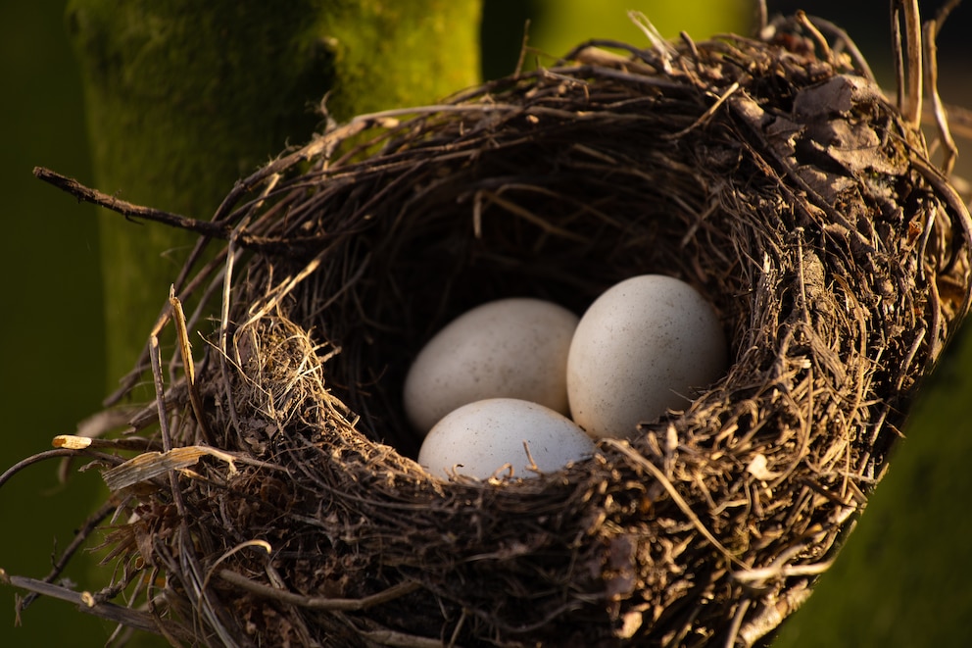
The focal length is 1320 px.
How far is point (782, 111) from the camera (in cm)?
23.1
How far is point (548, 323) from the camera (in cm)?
25.0
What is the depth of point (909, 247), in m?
0.215
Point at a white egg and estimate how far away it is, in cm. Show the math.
Pixel: (503, 439)
Edge pixels: (422, 443), (587, 435)
Apparent span = sqrt((587 - 422)^2 + (443 - 435)^2) = 165 px
Physical span ≈ 2.7 cm
Depth = focal length * physical span / apparent span = 1320 * 2.7 / 165 = 21.6 cm
